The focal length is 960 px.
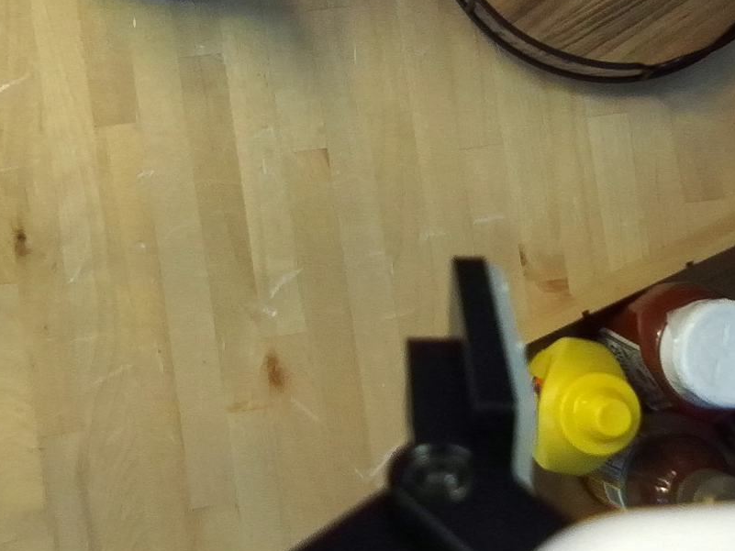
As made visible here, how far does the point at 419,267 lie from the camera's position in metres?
0.606

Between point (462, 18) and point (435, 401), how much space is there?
516mm

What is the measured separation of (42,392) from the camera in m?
0.585

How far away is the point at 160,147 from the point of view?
0.600m

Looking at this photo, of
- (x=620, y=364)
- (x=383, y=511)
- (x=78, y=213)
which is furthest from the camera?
(x=78, y=213)

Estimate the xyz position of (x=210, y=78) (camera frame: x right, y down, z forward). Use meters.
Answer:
(-0.098, -0.124, 0.605)

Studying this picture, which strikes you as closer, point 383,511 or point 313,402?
point 383,511

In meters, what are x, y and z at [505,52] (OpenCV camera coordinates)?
(0.089, -0.143, 0.619)

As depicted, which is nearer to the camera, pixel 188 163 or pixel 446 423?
pixel 446 423

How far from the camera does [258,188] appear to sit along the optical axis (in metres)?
0.602

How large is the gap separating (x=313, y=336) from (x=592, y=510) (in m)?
0.199

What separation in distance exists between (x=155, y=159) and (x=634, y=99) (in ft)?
1.012

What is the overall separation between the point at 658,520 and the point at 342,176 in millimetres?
522

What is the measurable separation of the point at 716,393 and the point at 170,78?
37.1 cm

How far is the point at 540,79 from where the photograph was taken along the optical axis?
0.619 m

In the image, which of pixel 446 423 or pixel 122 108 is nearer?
pixel 446 423

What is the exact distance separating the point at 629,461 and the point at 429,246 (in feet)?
0.594

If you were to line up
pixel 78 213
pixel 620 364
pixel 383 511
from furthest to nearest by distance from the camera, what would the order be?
pixel 78 213 → pixel 620 364 → pixel 383 511

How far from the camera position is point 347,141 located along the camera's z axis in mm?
608

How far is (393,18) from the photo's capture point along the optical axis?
615 millimetres

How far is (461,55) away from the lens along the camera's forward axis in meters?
0.616

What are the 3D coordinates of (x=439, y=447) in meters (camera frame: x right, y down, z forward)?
(0.009, 0.022, 0.120)

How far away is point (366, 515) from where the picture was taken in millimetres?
117
